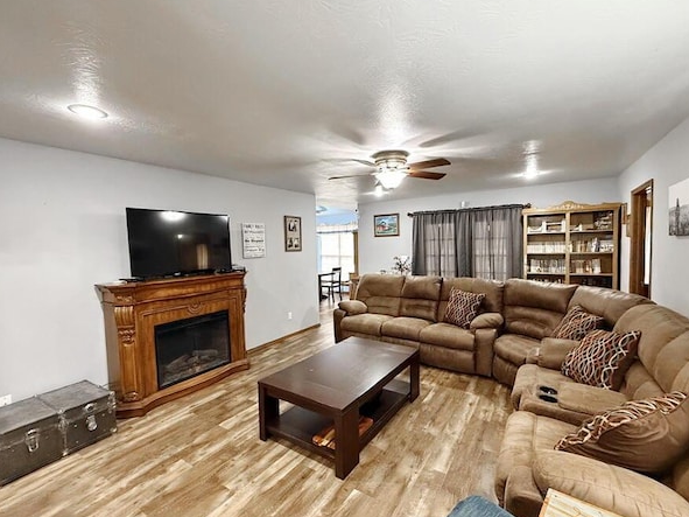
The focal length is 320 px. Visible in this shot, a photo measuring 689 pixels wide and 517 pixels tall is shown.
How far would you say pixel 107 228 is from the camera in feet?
10.4

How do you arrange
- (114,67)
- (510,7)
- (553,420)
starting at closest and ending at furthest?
1. (510,7)
2. (114,67)
3. (553,420)

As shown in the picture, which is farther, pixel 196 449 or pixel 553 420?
pixel 196 449

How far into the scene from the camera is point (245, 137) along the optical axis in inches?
102

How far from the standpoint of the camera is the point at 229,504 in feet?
6.18

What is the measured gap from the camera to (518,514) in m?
1.29

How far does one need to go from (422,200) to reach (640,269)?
3535mm

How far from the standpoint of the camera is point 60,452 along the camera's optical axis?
7.67 feet

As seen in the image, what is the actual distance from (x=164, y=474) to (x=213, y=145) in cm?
252

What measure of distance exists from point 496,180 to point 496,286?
5.65ft

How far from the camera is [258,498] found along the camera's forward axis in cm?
192

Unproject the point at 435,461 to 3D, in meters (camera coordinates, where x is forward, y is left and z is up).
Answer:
(2.20, -0.63, -1.41)

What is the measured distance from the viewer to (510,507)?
1.32 m

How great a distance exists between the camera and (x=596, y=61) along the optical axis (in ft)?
5.09

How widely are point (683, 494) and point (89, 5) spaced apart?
9.06 feet

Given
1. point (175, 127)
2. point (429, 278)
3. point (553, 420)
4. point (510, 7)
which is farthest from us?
point (429, 278)

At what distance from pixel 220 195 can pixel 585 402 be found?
13.8 ft

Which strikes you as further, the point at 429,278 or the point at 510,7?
the point at 429,278

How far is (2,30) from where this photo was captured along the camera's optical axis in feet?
4.23

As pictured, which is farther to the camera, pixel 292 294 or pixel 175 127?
pixel 292 294

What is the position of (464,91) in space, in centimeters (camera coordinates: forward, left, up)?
(184, -69, 96)

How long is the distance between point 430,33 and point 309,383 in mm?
2277

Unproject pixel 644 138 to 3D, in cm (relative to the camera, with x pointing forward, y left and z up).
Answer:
(277, -262, 105)
